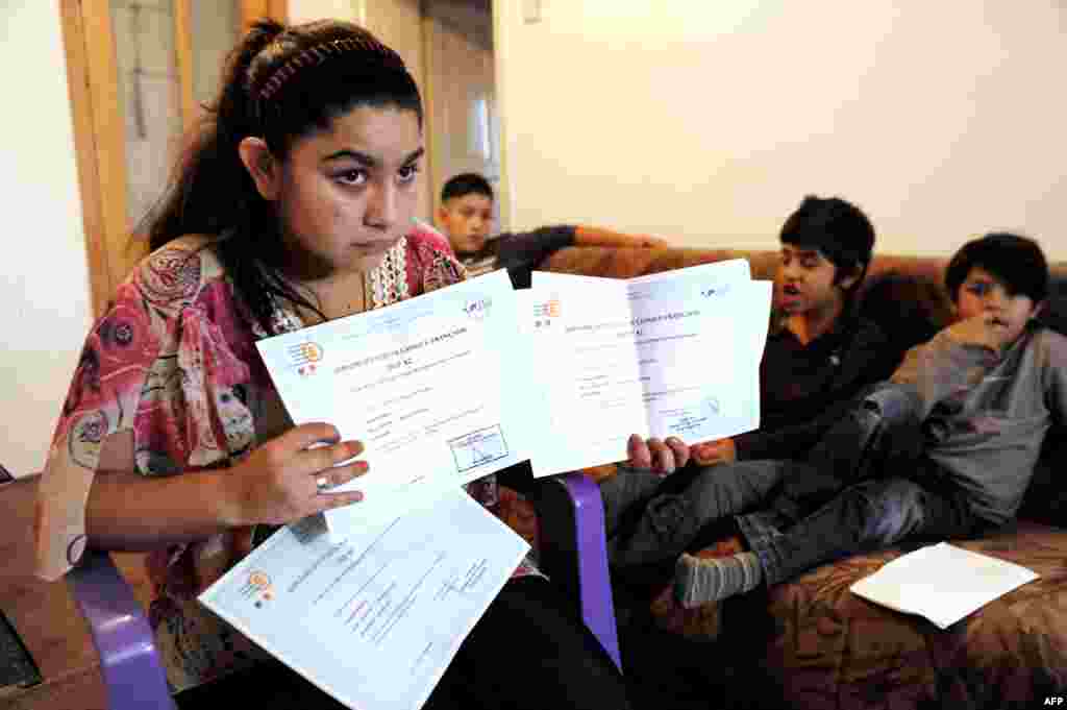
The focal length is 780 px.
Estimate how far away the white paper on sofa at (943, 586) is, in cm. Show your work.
Opposite edges: (849, 589), (1039, 575)
True span: about 30.4 cm
Apparent span = sqrt((1039 - 849)^2 + (589 - 575)^2) = 191 px
Depth = focal length * true span / apparent span = 780 * 30.4 / 191 = 124.1 cm
